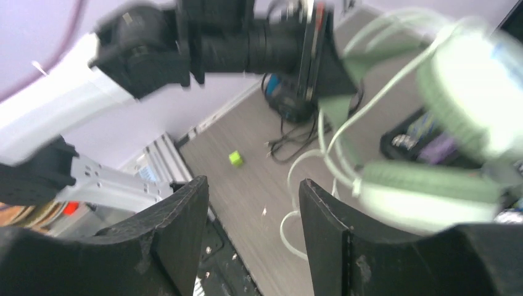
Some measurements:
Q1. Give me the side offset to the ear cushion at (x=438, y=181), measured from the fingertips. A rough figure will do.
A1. right: 138 mm

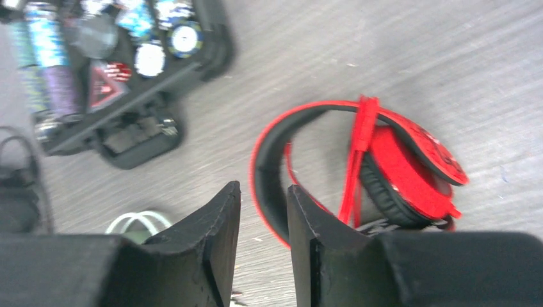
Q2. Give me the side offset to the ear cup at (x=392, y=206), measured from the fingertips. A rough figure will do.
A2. right: 94 mm

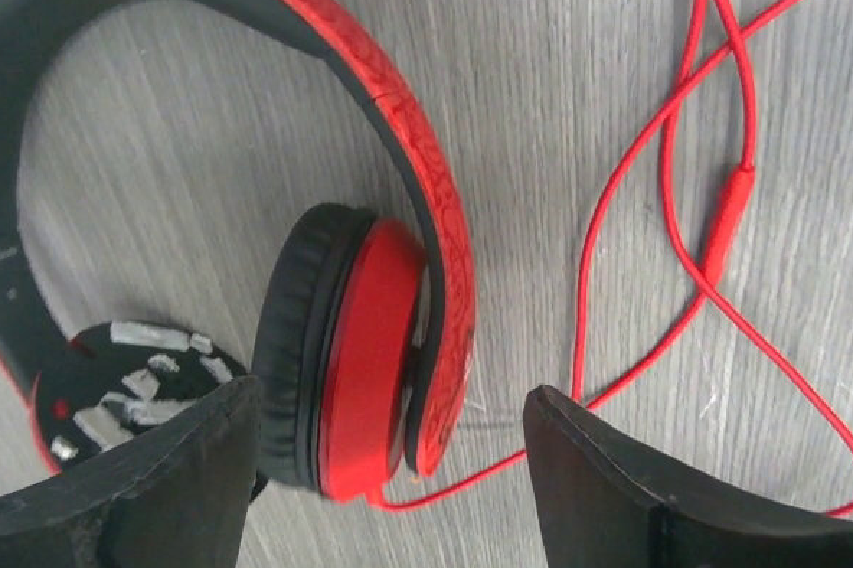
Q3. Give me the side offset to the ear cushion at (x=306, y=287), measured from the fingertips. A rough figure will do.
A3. left: 21 mm

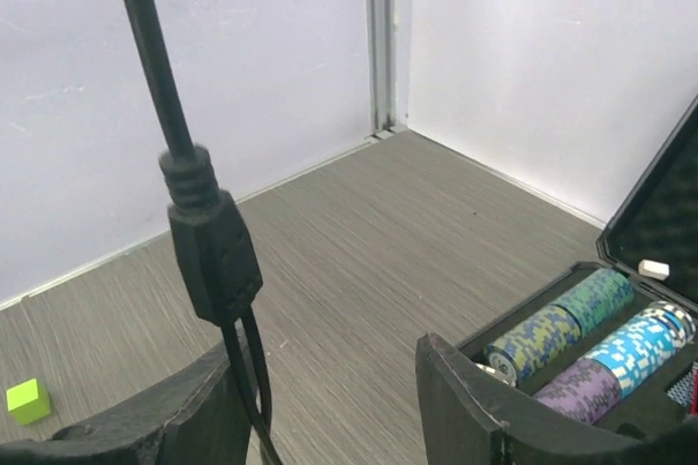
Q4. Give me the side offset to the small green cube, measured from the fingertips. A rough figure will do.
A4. left: 266 mm

